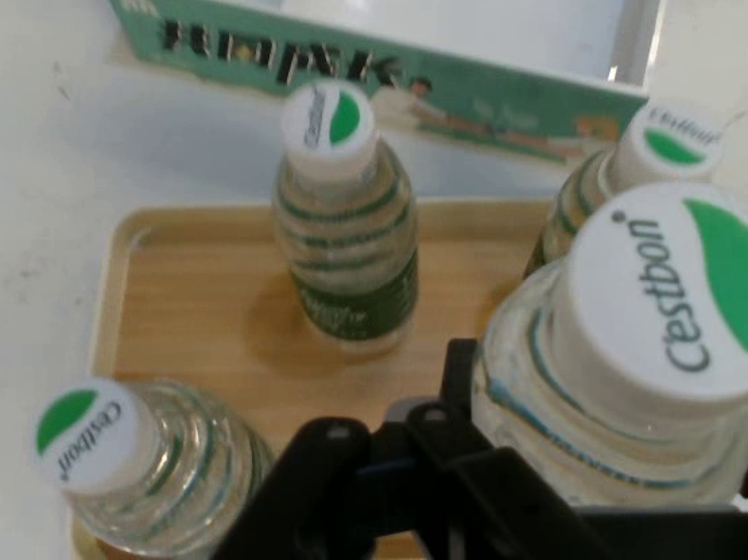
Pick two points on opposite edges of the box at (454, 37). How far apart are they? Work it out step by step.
Actual size: about 30.8 cm
Endpoints: (128, 37), (658, 37)
Apparent size = 658 - 128 = 530 px
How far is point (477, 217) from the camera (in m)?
0.459
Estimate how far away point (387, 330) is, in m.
0.397
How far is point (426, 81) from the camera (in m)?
0.449
